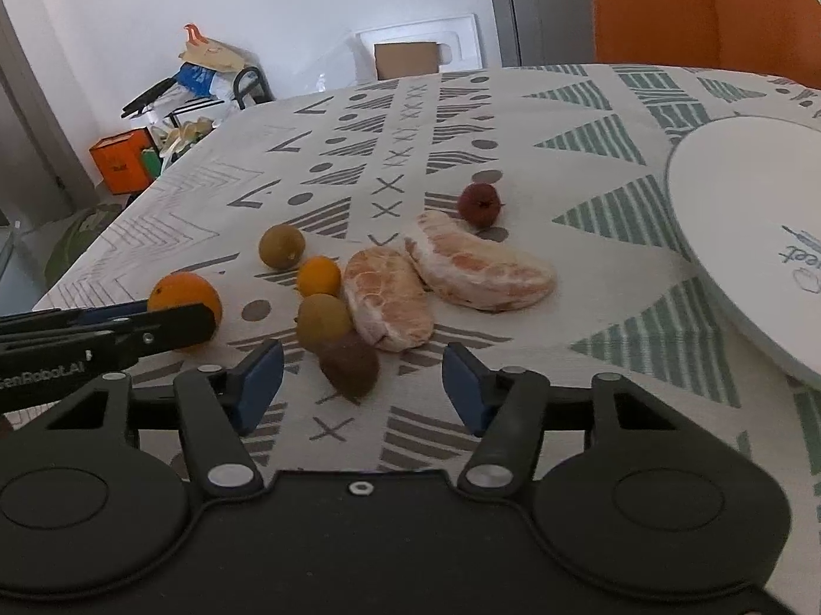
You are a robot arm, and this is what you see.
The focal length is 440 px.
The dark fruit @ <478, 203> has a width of 2 cm.
